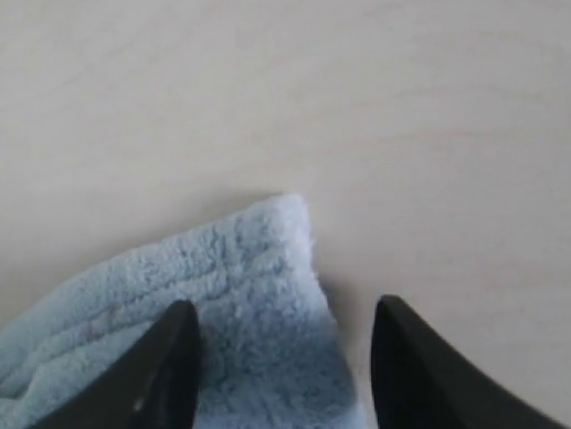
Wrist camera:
(1) How far away from the viewer does the surface at <422, 37> sit?
Solution: 10.9 cm
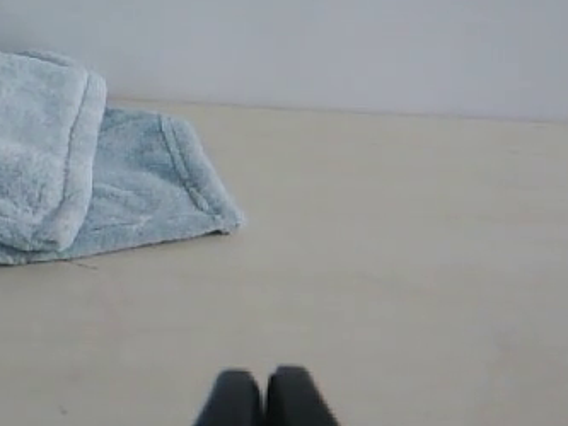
(2) How far away from the viewer does the surface at <65, 363> sit?
Solution: 40.8 cm
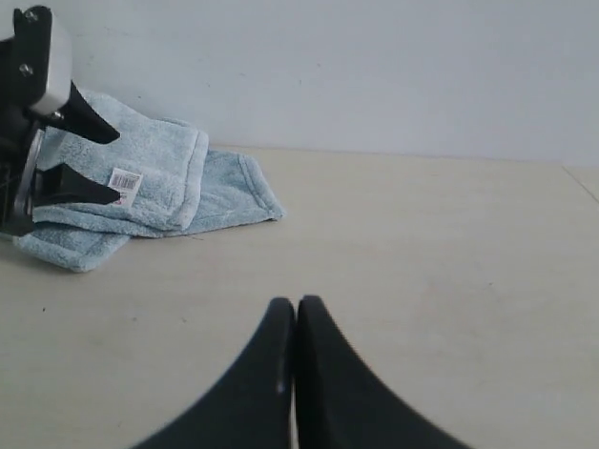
(3) How far away from the viewer does the surface at <20, 154> sit?
Solution: 30.9 cm
